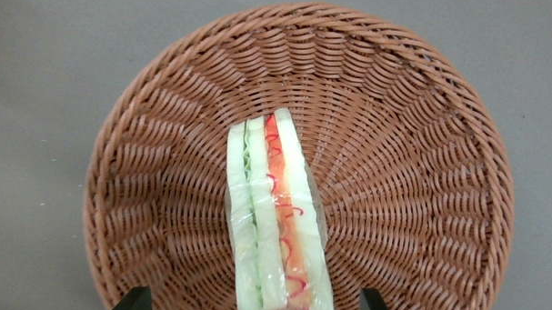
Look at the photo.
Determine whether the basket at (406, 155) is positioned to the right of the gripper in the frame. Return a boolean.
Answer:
true
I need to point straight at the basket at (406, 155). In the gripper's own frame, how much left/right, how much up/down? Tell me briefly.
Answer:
Move 10.7 cm to the right and 5.3 cm up.
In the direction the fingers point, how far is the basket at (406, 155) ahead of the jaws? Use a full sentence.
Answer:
Measured along the approach axis, the fingertips are short of the basket at (406, 155) by 11.9 cm.
